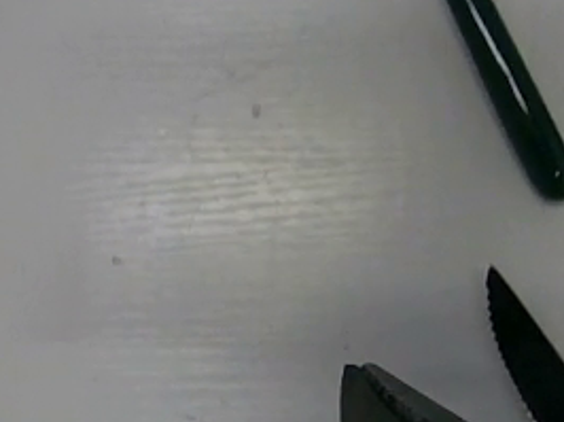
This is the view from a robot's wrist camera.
### What distance is pixel [325, 372] from the camera at? (in inches) No need to be exact.
10 in

### How far does pixel [266, 149] sit from pixel [499, 58]? (in inches) No need to be exact.
3 in

### What's the camera depth reading for pixel [71, 164]? (in inches) No need to be exact.
11 in

### What's the camera depth reading for pixel [266, 149]? (in inches) No need to be exact.
10 in

